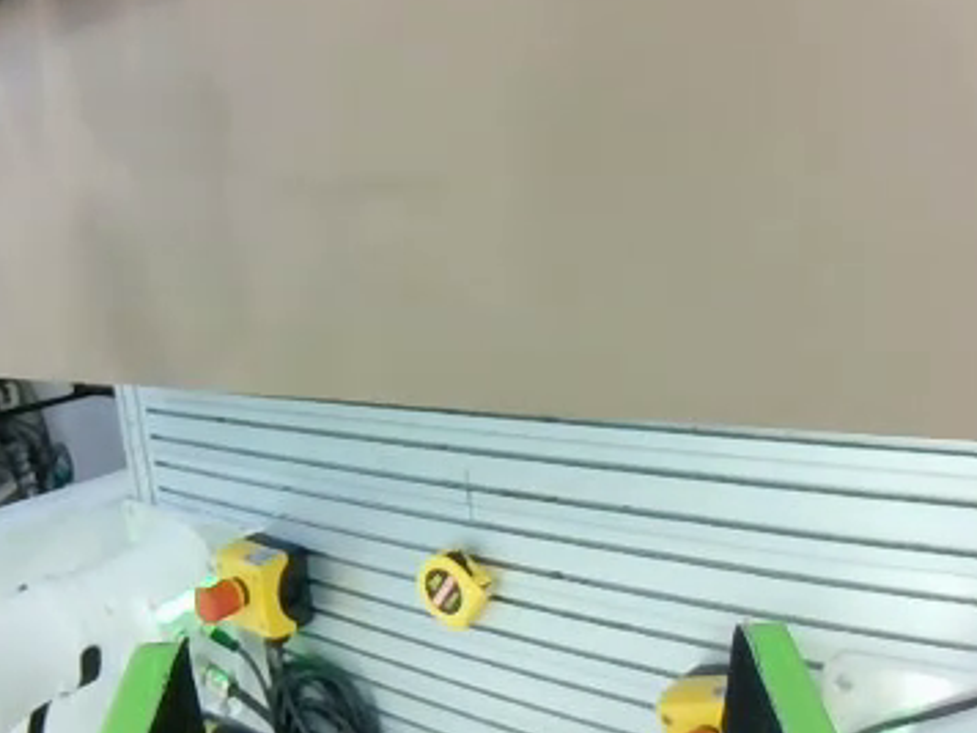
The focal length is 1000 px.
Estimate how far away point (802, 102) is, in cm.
39.8
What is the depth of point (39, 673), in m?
0.86
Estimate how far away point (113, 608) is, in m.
0.93
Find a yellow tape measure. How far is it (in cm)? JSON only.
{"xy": [451, 583], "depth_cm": 78.0}
